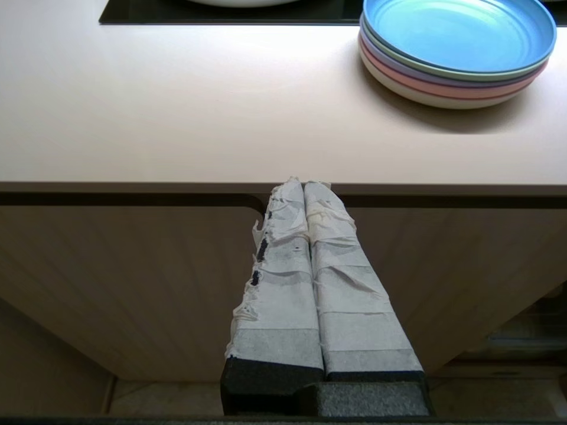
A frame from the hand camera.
1. what is distance of the cabinet door located at (99, 283) to the camera
Measure in cm. No need to be exact. Tell me briefly.
Estimated at 47 cm.
2. Depth to the spot at (146, 298), please. Measure in cm. No need to be exact. Tell me briefly.
Looks like 51 cm.
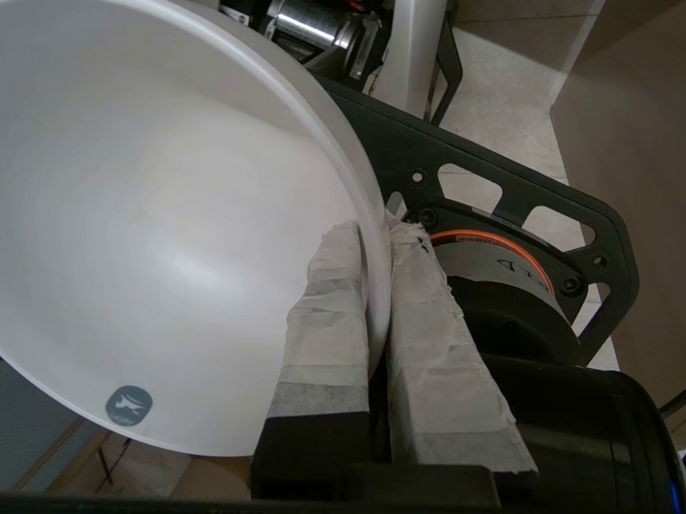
3. what is distance of the spot at (518, 140) to the camera
Measure in cm. No need to be exact. Tell me briefly.
Estimated at 107 cm.
4. Depth to the dish located at (110, 213), please. Measure in cm. No need to be exact. Tell me briefly.
Looks like 18 cm.
